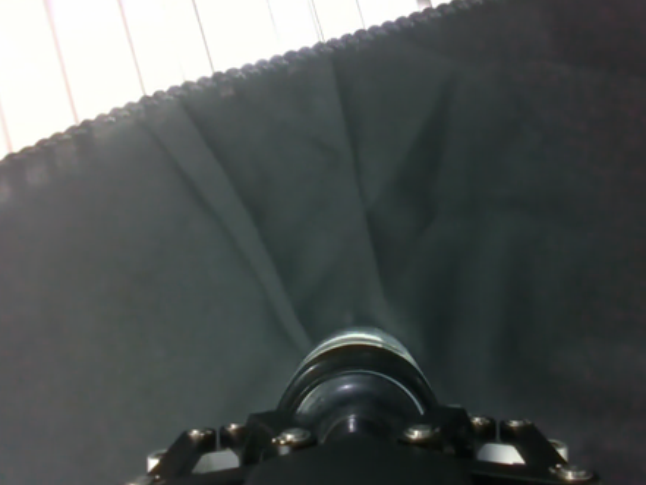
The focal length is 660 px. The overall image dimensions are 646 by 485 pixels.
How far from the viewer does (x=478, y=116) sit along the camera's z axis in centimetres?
35.5

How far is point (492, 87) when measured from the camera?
35.5cm

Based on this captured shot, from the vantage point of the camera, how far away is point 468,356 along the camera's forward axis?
1.155ft

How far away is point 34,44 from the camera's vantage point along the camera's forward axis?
1.217 ft

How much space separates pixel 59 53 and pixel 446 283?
244 mm

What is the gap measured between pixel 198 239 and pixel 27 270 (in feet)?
0.30

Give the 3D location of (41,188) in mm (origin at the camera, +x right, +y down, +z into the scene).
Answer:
(-149, -29, 365)

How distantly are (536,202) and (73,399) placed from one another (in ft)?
0.88

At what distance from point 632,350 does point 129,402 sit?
269mm

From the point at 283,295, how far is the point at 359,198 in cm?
6.6

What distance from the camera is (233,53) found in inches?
14.37

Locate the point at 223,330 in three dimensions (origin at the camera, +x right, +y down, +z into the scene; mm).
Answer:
(-53, 47, 359)

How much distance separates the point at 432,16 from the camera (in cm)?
35.9

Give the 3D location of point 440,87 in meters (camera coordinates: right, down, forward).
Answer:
(0.064, -0.085, 0.357)

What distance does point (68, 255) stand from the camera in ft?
1.19

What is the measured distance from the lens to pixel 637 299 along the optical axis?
0.35 meters

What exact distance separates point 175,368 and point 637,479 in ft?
0.83

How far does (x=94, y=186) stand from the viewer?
36.3cm
